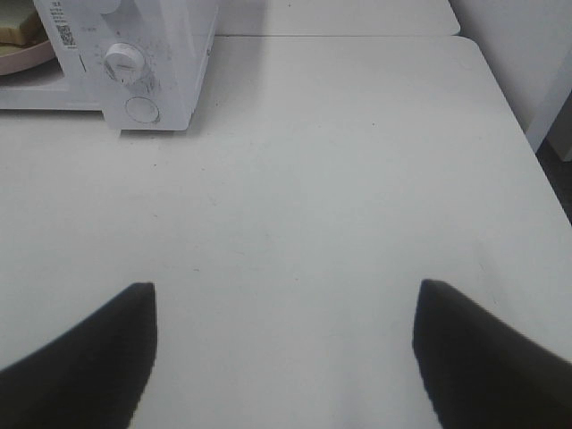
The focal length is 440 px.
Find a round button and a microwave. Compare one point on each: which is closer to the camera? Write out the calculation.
Round button: at (141, 109), depth ≈ 49.4 cm
Microwave: at (130, 62), depth ≈ 43.5 cm
Depths: 43.5 < 49.4
Closer to the camera: microwave
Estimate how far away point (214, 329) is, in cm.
36.2
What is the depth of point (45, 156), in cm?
50.6
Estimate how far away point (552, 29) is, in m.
0.512
